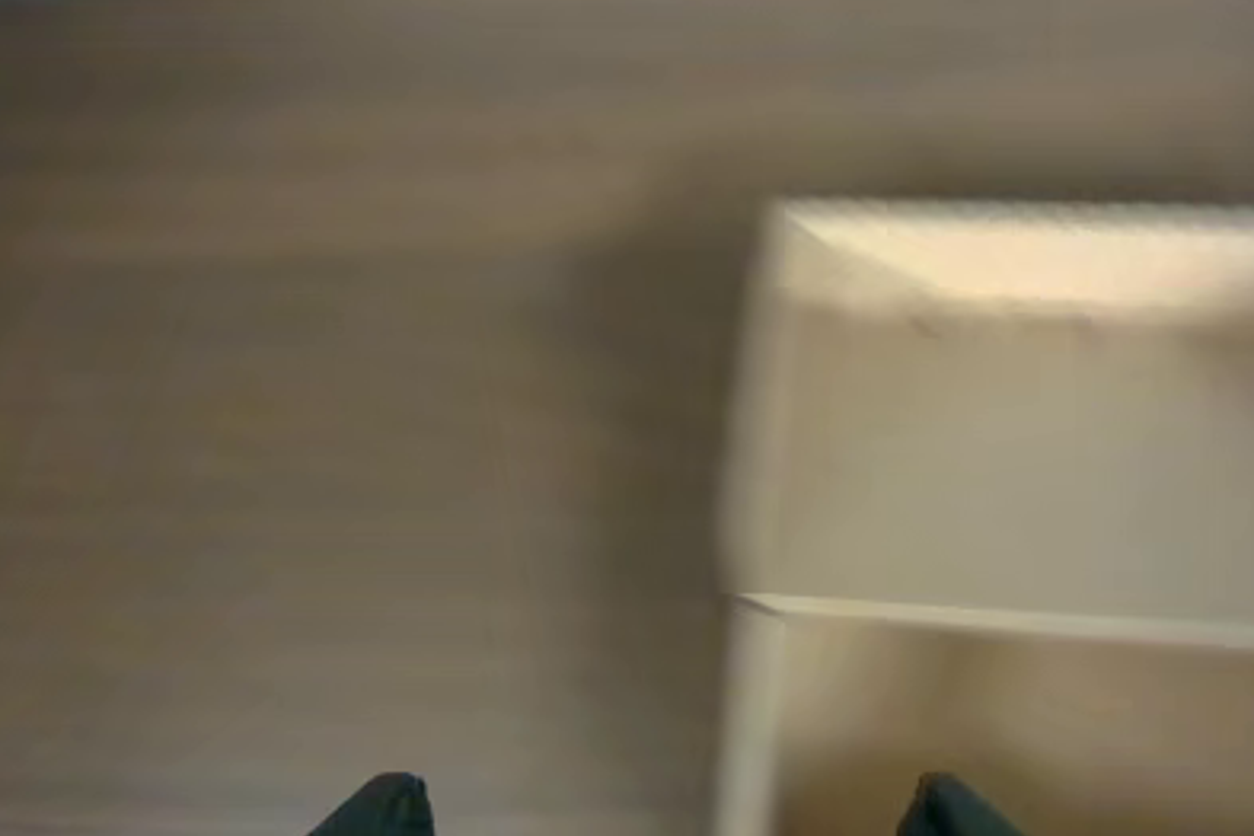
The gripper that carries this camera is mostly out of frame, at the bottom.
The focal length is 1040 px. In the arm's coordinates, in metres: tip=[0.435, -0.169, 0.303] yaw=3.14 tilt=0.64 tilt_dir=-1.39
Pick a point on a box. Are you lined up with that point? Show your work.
Box: at (1124, 544)
Spot straight below the gripper: (791, 684)
Gap right in the picture ≈ 0.103 m
Gap up in the picture ≈ 0.046 m
Picture right, in the arm's axes = (cos(yaw), sin(yaw)) = (cos(3.14), sin(3.14)) = (-1.000, 0.002)
Picture up, in the arm's axes = (-sin(yaw), cos(yaw)) = (-0.002, -1.000)
Move = gap right × picture right + gap up × picture up = 0.103 × (-1.000, 0.002) + 0.046 × (-0.002, -1.000) = (-0.103, -0.046) m
New position = tip + move = (0.435, -0.169) + (-0.103, -0.046) = (0.332, -0.215) m
Distance to move = √((-0.103)² + (-0.046)²) = 0.113 m
Lined up (within 0.02 m)? 0.113 ≥ 0.02, so no
